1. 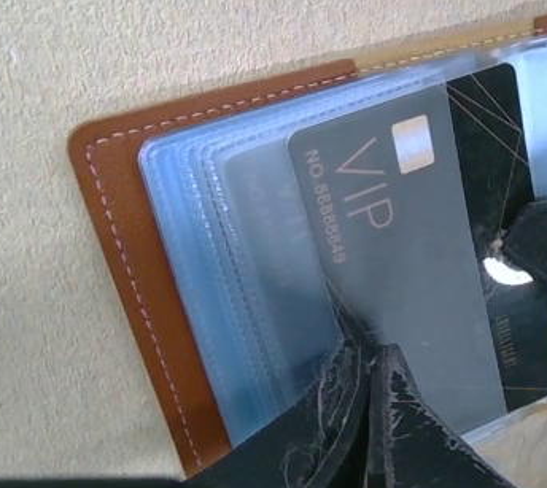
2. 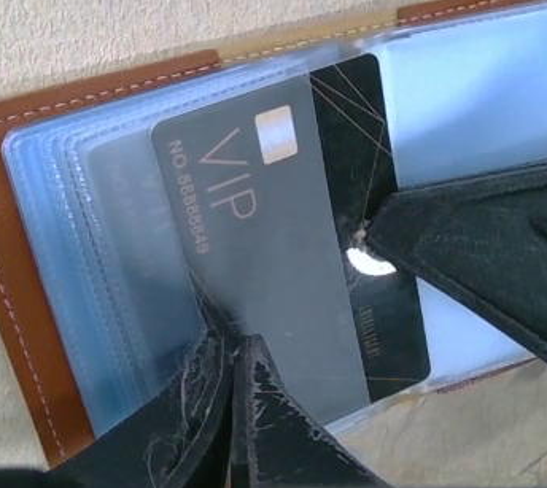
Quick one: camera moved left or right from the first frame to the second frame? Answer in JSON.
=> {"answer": "right"}
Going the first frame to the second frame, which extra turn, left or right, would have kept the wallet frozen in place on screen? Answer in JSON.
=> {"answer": "left"}
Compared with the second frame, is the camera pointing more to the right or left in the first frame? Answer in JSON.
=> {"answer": "left"}
